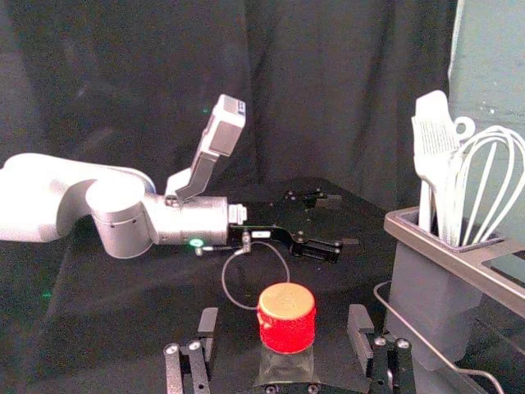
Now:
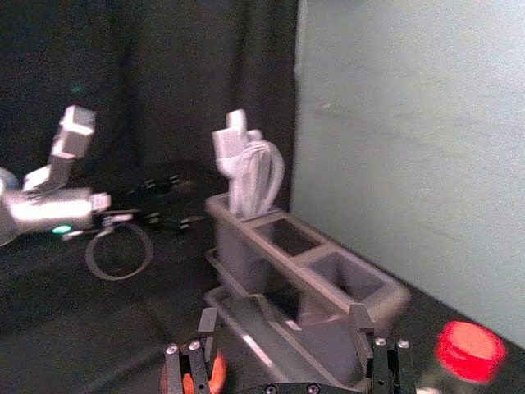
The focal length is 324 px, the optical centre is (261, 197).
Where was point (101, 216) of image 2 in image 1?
[239, 230]
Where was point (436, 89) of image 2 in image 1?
out of view
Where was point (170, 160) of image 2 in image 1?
[294, 176]
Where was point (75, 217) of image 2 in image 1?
[211, 230]
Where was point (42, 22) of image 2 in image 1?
[186, 35]
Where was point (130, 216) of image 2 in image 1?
[268, 233]
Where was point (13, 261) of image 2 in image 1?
[143, 272]
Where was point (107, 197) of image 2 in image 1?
[243, 210]
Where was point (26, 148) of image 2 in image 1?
[161, 160]
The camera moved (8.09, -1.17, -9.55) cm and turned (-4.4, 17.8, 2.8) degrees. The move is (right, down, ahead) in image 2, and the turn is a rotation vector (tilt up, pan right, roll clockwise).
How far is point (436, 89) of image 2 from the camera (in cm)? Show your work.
Same point in image 1: out of view, so can't triangulate
Depth by eye ~ 68.9 cm
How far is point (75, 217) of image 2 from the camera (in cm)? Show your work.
Same point in image 1: (211, 230)
Lens distortion: small
Without the rotation = (211, 230) rotated by (4.4, -17.8, -2.8) degrees = (101, 212)
Parallax in x = 101 - 75 = 26 px
Pixels from centre = 101 - 261 = -160 px
Depth = (focal length * move right - pixels from centre * move ahead) / parallax = (324 * 8.09 - (-160) * (-9.55)) / 26 = (2621.16 - 1528) / 26 = 1093.16 / 26 = 42.0 cm
